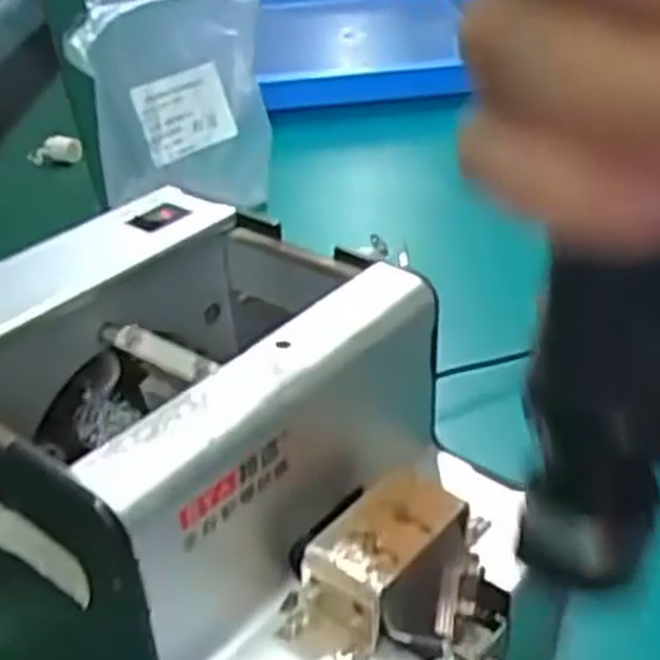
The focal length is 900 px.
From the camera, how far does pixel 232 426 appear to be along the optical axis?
0.223m

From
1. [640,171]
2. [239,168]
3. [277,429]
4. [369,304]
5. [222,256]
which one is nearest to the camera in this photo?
[640,171]

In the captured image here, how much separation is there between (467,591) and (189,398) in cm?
9.8

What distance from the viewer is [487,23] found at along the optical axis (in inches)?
5.11

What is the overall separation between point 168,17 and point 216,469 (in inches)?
17.83

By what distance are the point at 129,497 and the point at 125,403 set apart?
11.9 centimetres

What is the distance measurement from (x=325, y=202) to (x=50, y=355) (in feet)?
1.438

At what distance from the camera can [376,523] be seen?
0.247 m

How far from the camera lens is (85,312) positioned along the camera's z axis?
28.6 centimetres

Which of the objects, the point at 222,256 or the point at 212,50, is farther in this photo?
the point at 212,50

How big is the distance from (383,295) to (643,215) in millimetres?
153

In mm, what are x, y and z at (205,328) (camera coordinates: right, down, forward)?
(-46, 0, 331)

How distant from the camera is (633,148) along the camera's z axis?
0.384 ft

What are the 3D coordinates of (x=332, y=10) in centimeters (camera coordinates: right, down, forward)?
(0.4, -40.3, 113.8)

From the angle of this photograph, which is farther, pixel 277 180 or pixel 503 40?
pixel 277 180

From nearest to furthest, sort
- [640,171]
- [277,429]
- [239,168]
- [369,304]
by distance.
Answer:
[640,171]
[277,429]
[369,304]
[239,168]

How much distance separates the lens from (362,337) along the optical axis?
0.254 metres

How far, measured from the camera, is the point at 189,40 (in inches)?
23.82

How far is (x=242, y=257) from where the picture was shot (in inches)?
12.60

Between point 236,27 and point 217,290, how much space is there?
342mm

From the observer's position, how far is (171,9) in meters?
0.594

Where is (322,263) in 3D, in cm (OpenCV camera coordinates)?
(-0.2, -2.2, 29.8)

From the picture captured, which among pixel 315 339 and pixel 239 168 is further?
pixel 239 168
